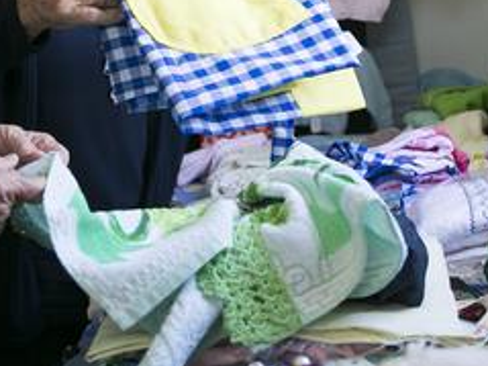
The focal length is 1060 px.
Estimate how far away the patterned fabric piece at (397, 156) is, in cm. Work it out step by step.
Opposite edges: (329, 157), (451, 138)
Real size: about 27.3 cm
Size in pixels = sqrt((451 - 329)^2 + (157 - 138)^2) = 123 px
Distance = focal length * real size / size in pixels = 1060 * 27.3 / 123 = 235.3 cm
